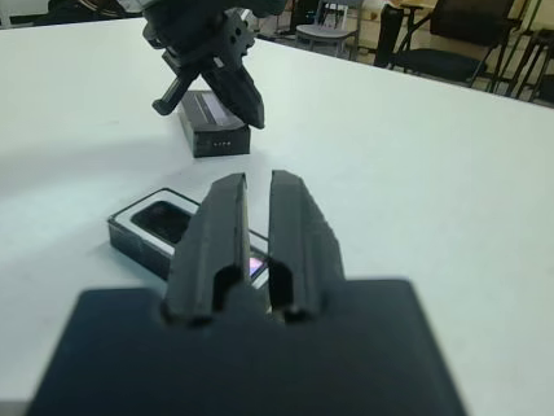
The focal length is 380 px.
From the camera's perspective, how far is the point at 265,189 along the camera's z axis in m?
0.318

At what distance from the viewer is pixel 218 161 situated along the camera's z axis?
0.352 meters

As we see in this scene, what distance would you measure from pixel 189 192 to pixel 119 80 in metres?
0.314

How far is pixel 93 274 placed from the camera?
21.8 centimetres

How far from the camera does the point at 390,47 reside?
2707 millimetres

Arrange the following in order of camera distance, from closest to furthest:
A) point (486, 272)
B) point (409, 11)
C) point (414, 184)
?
1. point (486, 272)
2. point (414, 184)
3. point (409, 11)

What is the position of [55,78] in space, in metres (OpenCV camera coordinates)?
(-0.302, -0.176, 0.502)

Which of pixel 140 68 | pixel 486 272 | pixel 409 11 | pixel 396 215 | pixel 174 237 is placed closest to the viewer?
pixel 174 237

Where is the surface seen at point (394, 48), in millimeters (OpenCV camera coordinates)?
(824, -1124, 2723)

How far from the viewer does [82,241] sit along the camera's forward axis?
0.783ft

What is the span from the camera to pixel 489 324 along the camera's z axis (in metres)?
0.223

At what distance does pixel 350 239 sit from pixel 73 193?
0.679 feet

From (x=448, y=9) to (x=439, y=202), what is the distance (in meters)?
2.927

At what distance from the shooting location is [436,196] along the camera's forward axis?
34.5cm

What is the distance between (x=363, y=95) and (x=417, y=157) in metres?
0.211

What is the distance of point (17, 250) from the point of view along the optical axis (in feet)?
0.736

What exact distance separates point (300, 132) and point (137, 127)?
7.02 inches

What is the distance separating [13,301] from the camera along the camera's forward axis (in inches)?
7.66

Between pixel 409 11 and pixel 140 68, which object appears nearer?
pixel 140 68

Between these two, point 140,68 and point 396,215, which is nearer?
point 396,215

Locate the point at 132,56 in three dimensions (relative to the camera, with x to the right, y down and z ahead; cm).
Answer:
(-25.1, -26.4, 64.9)

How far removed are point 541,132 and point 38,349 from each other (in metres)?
0.606
